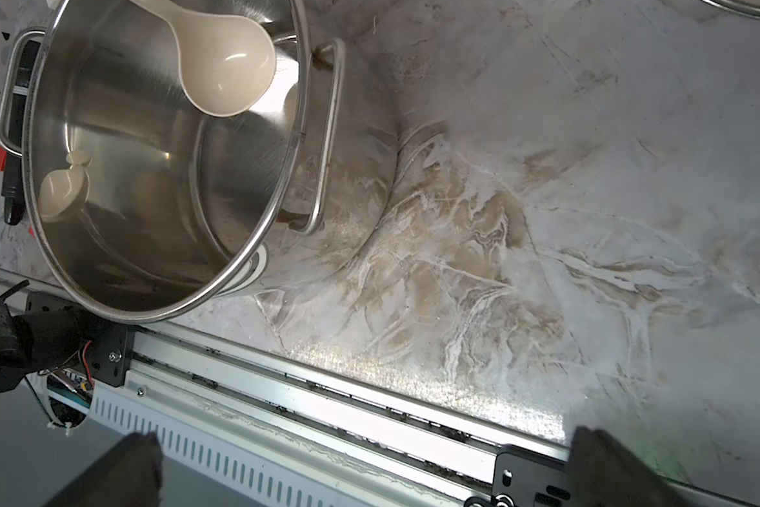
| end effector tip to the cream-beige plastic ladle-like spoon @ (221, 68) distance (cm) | 29.3 |
